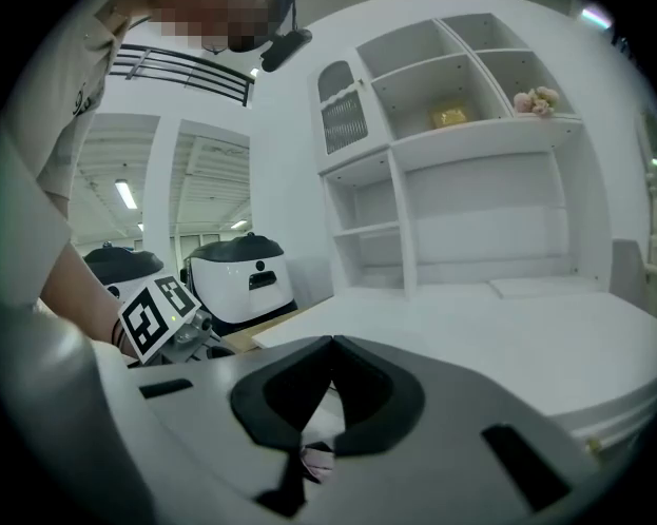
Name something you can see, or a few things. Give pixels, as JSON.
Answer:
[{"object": "small pinkish scrap", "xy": [316, 460]}]

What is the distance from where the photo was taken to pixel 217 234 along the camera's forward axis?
4.873 metres

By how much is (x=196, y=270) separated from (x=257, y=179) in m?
1.073

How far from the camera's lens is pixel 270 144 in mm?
1172

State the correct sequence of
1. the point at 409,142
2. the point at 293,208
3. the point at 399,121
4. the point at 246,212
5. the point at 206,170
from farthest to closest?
the point at 246,212 → the point at 206,170 → the point at 293,208 → the point at 399,121 → the point at 409,142

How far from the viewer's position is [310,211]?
98.1cm

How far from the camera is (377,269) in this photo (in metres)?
0.751

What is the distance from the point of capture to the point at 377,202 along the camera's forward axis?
70.3 cm

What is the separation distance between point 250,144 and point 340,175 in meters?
1.541

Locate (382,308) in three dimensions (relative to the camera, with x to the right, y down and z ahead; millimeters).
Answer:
(160, 137, 452)

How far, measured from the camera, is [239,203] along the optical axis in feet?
12.120

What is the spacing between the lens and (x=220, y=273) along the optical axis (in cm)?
64.8

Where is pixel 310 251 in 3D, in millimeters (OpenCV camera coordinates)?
(-117, -73, 1034)

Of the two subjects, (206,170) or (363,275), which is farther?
(206,170)

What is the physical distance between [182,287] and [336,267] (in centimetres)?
51.7

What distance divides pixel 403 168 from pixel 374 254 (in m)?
0.405

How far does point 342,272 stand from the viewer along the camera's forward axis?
25.47 inches

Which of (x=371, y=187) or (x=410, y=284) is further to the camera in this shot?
(x=371, y=187)
